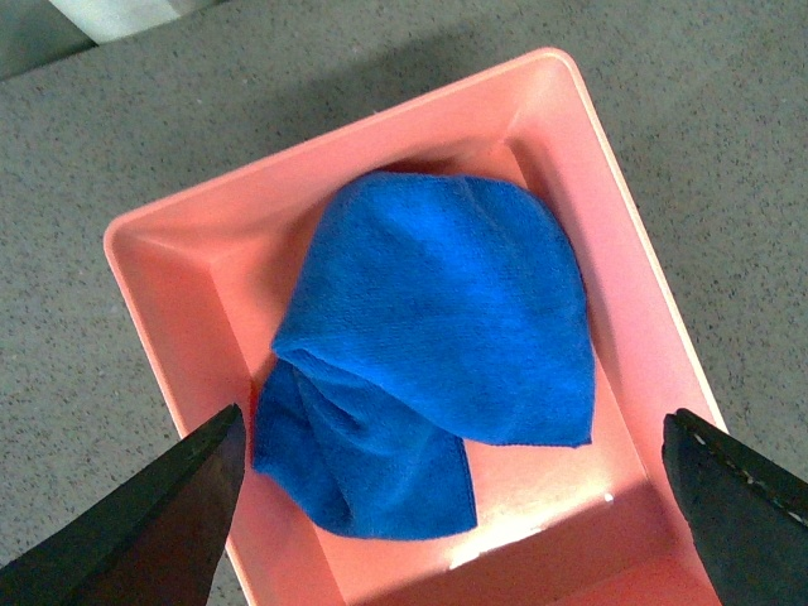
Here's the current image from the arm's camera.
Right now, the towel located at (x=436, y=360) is 177 millimetres from the gripper tips.
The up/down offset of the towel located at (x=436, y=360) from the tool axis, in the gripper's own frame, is 93 millimetres down.
